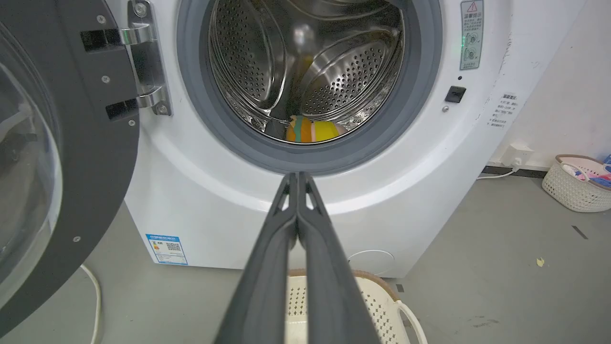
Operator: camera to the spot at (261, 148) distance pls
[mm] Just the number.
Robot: 402
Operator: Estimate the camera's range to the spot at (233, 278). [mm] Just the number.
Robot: 560
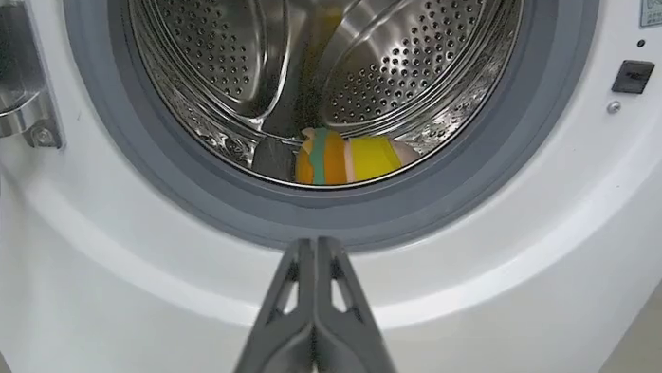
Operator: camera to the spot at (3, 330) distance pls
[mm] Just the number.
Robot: 417
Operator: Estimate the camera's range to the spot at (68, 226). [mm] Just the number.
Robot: 364
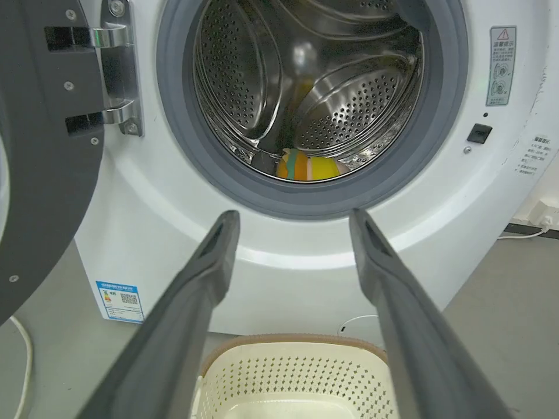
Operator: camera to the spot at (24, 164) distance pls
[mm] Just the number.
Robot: 250
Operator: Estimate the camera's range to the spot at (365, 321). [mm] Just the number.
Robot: 515
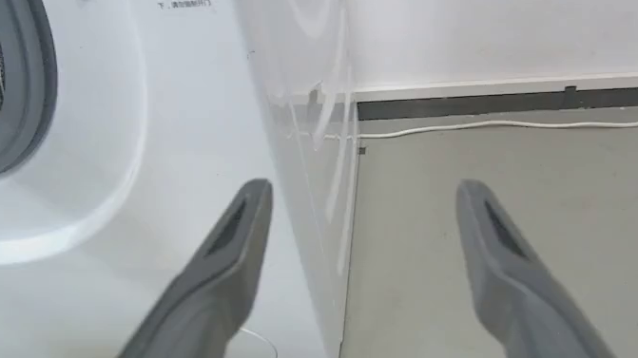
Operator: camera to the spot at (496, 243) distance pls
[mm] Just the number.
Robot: 88
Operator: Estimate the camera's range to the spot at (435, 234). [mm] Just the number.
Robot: 687
